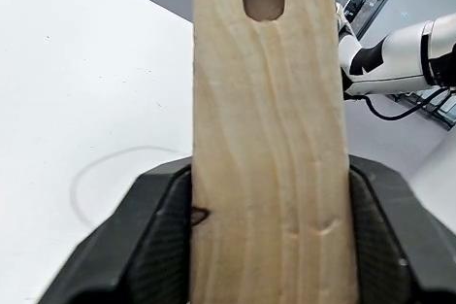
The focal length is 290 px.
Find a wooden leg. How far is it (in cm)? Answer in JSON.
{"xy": [275, 288], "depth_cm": 7.2}
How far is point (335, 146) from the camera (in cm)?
7.8
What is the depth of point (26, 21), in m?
0.398
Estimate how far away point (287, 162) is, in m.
0.077
